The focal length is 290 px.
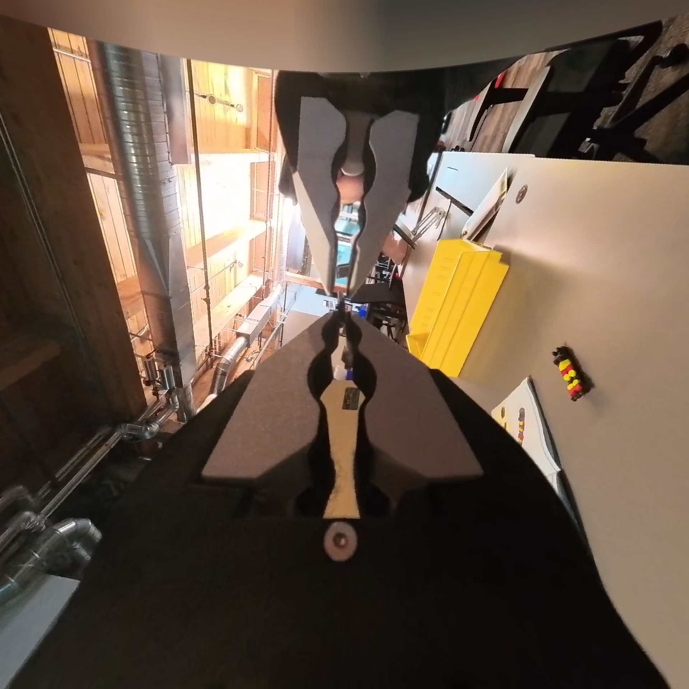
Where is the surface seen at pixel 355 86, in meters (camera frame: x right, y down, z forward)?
(0.006, -0.137, 0.154)

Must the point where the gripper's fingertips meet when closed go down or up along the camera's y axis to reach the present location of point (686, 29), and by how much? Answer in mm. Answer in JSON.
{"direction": "up", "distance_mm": 1171}

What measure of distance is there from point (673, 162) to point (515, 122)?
2.054 ft

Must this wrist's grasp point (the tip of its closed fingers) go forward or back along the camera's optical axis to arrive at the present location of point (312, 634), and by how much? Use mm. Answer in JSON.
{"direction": "back", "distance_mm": 112}

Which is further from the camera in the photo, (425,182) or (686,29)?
(686,29)

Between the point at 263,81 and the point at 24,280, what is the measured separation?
5029mm

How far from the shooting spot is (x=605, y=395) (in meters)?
0.303

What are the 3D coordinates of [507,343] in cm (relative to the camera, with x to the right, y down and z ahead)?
(28.7, -0.1, 50.8)

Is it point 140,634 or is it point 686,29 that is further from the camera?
point 686,29

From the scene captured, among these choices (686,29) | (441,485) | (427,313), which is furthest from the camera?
(686,29)

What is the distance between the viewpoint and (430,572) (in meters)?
0.047

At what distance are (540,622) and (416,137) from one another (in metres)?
0.189

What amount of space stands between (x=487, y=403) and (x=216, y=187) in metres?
5.254

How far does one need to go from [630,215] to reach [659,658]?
402mm

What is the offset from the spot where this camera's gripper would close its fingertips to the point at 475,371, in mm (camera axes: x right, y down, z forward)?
(272, 71, 448)

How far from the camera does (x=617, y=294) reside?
31.9 centimetres

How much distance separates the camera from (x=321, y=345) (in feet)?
0.350

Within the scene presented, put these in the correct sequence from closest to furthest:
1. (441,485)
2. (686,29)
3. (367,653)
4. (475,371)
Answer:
(367,653) < (441,485) < (475,371) < (686,29)

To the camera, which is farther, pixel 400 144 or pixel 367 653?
pixel 400 144

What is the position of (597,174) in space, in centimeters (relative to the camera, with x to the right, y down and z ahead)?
(34.1, -22.9, 39.0)

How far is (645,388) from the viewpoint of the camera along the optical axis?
26.7cm

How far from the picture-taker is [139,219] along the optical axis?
2228mm

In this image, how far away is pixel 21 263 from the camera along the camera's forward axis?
210.0 centimetres

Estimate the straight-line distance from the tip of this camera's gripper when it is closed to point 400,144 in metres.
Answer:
0.096

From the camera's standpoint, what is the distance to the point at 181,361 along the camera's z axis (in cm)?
309.3

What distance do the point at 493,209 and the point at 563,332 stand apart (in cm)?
51.8

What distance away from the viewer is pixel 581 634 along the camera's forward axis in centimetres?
4.1
